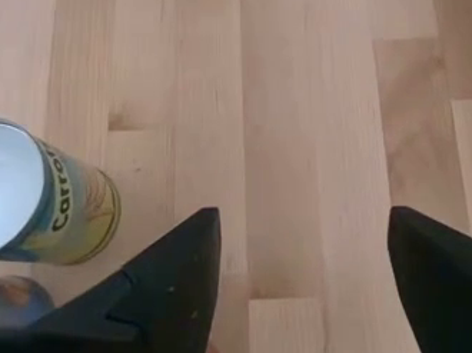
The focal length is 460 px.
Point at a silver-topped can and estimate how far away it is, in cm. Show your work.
Location: (6, 202)
Edge pixels: (10, 258), (16, 124)
Size in the image = √((16 − 10)² + (258 − 124)²) = 134 px
Actual size ≈ 6.4 cm
Depth = focal length × actual size ÷ size in the image = 460 × 6.4 ÷ 134 = 22.0 cm
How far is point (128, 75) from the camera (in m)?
0.331
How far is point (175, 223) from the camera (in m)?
0.302
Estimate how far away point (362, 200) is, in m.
0.298
